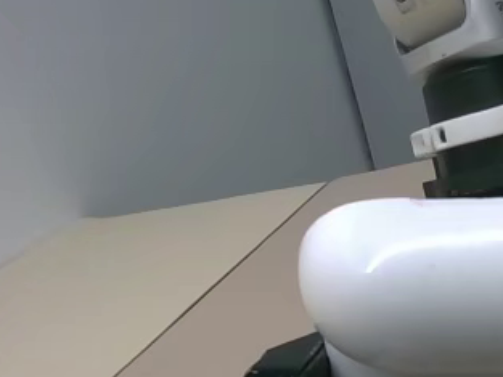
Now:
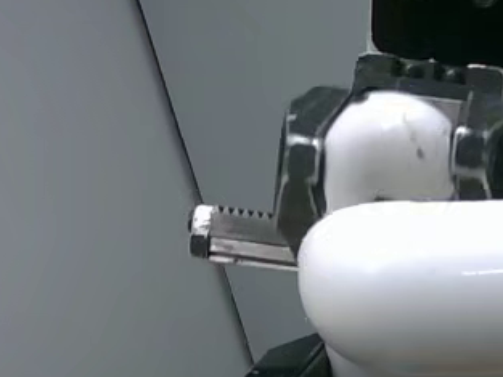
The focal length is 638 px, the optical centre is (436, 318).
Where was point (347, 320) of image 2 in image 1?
moved
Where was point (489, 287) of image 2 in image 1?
moved
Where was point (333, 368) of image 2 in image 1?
on the gripper
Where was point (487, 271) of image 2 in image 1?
moved
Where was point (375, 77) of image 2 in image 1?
moved
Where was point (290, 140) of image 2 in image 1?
out of view
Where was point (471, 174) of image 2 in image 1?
moved
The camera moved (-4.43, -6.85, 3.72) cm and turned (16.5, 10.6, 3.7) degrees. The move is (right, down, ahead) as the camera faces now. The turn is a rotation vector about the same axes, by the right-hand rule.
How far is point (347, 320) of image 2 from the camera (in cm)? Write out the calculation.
Match in image 1: it moved, so can't triangulate
Estimated depth ≈ 7.0 cm
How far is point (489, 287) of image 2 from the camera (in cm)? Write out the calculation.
Match in image 1: it moved, so can't triangulate
Estimated depth ≈ 7.0 cm
